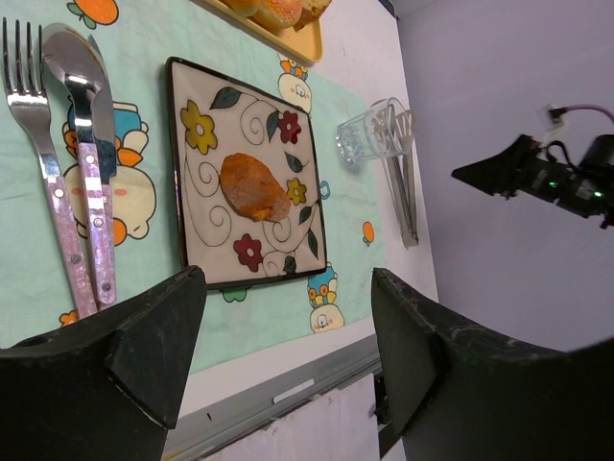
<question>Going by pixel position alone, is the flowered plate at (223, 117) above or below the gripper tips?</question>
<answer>In the picture, the flowered plate at (223, 117) is above the gripper tips.</answer>
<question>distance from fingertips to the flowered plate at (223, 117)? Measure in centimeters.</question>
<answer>Something like 27.9cm.</answer>
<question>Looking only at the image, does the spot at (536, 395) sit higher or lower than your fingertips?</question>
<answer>The spot at (536, 395) is lower in the image.</answer>
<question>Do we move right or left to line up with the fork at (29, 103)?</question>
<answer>Left, I think.</answer>
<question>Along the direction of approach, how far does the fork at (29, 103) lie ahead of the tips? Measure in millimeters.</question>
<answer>Looks like 144mm.</answer>
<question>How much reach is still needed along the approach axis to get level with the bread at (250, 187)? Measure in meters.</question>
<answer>0.188m in the pointing direction.</answer>
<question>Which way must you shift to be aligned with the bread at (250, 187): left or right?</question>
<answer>left</answer>
